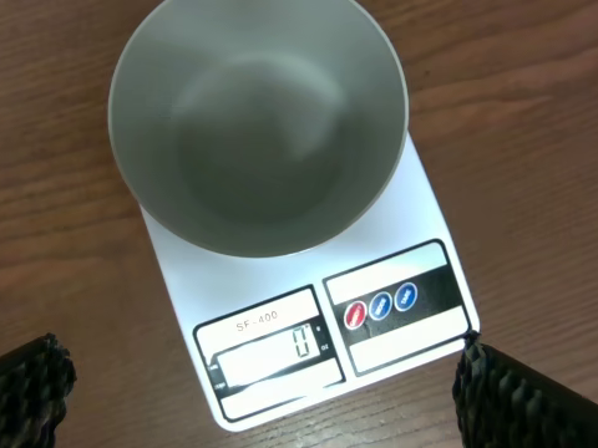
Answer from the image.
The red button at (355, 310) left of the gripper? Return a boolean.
False
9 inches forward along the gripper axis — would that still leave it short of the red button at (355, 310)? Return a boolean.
False
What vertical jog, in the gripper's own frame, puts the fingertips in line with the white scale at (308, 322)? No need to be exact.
3 inches down
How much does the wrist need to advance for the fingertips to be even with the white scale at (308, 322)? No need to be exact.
4 inches
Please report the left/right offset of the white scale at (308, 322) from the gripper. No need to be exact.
1 inch to the right
